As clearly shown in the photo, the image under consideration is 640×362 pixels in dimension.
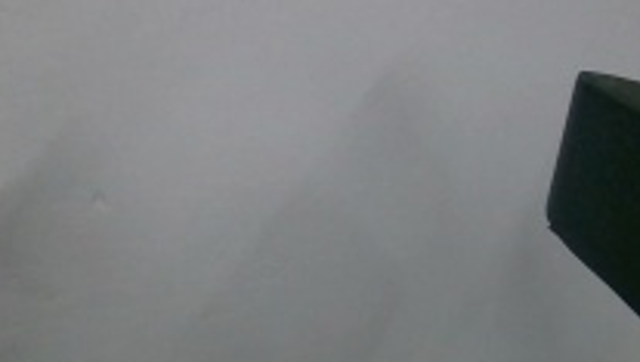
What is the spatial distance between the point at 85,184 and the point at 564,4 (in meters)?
0.11

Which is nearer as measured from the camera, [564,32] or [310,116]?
[310,116]

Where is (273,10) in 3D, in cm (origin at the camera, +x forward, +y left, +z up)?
(13.6, 1.0, 3.5)

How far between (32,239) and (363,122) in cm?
6.5

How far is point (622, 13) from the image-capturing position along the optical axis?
156mm

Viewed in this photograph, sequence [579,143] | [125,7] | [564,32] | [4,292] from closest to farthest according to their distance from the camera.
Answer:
[579,143], [4,292], [125,7], [564,32]

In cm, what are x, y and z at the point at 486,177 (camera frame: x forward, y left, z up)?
(13.5, -3.1, 0.1)

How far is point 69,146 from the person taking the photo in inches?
4.61

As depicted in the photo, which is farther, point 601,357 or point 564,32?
point 564,32

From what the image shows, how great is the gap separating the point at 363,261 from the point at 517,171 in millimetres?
36

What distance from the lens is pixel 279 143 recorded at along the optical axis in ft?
0.42

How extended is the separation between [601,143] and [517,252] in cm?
5.1

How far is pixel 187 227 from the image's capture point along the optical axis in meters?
0.12

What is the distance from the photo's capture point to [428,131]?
0.14 meters

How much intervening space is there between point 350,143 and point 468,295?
3.4 centimetres

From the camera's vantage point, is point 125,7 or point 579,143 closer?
point 579,143

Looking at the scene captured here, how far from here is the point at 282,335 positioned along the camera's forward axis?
0.381ft

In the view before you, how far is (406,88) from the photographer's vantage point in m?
0.14

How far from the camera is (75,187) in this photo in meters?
0.12

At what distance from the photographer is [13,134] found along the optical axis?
115 mm

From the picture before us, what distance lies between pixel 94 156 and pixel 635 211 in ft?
0.27

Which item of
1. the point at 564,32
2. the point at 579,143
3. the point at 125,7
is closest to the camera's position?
the point at 579,143

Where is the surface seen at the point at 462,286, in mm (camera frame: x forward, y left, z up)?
(127, -24, -18)
